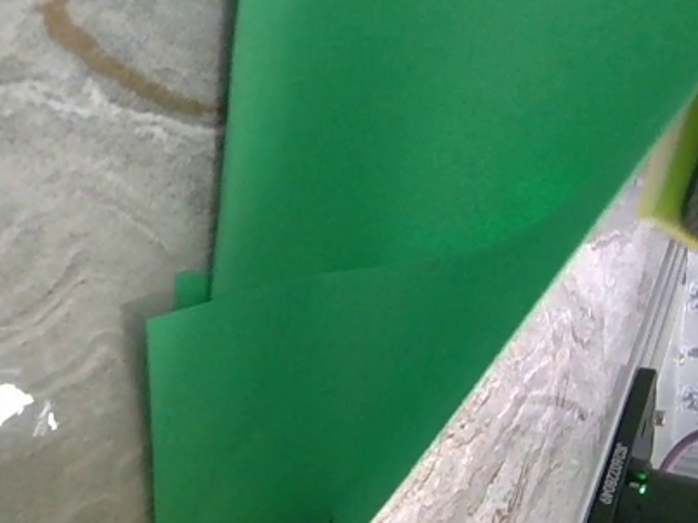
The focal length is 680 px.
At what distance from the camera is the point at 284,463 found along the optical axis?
0.083 meters

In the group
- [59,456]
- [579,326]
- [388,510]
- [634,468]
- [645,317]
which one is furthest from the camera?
[645,317]

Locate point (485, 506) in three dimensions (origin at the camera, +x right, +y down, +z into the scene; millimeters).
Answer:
(37, 67, 181)

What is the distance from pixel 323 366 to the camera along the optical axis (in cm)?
8.2

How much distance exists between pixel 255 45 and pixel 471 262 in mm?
35

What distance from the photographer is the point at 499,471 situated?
0.622ft

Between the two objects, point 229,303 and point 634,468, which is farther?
point 634,468

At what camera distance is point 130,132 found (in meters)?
0.069

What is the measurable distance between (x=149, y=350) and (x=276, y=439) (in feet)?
0.068

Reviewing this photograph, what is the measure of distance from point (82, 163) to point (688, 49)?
0.060 meters

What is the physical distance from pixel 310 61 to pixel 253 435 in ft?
0.148

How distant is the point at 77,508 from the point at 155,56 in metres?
0.047

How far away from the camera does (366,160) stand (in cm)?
8.1

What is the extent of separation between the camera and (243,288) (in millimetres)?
81

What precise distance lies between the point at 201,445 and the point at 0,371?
27mm

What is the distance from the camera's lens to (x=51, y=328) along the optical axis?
6.3 centimetres

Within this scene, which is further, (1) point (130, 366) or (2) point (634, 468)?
(2) point (634, 468)

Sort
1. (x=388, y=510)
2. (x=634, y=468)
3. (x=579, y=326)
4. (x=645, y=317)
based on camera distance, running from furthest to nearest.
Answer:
(x=645, y=317), (x=634, y=468), (x=579, y=326), (x=388, y=510)

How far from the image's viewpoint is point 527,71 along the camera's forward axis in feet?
0.250

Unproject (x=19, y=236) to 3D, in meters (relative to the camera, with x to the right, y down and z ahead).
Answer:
(-0.029, -0.002, 0.059)

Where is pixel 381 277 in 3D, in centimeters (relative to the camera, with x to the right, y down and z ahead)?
(0.4, 0.2, 8.1)

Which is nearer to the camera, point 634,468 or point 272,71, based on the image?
point 272,71

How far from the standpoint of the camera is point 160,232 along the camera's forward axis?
0.242 feet
